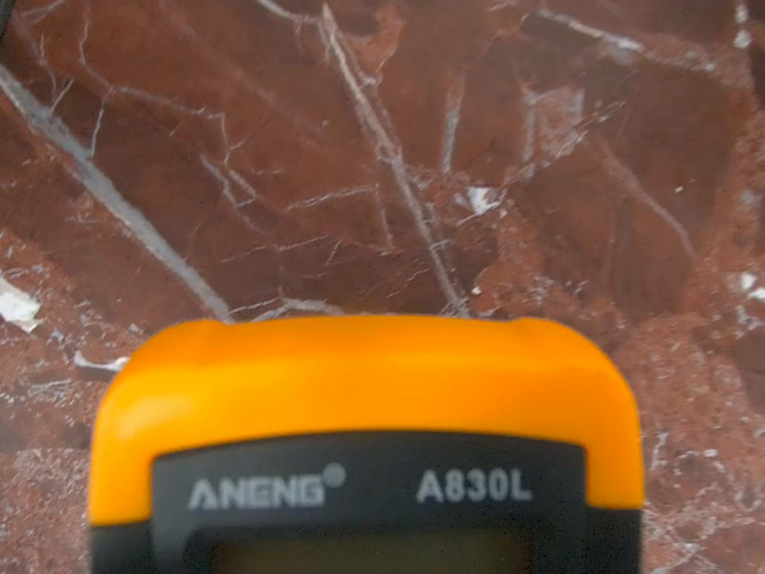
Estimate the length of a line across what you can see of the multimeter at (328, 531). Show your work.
Actual span ≈ 6.4 cm
Edge pixels: (91, 531), (639, 531)
Apparent span = 639 - 91 = 548 px
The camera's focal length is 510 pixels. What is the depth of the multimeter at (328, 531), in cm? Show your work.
Distance from the camera = focal length * actual span / apparent span = 510 * 6.4 / 548 = 6.0 cm
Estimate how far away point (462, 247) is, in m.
0.195
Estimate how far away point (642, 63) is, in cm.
19.9
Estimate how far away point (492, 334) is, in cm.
6.4
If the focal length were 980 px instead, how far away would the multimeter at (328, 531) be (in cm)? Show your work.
Distance from the camera = focal length * actual span / apparent span = 980 * 6.4 / 548 = 11.4 cm
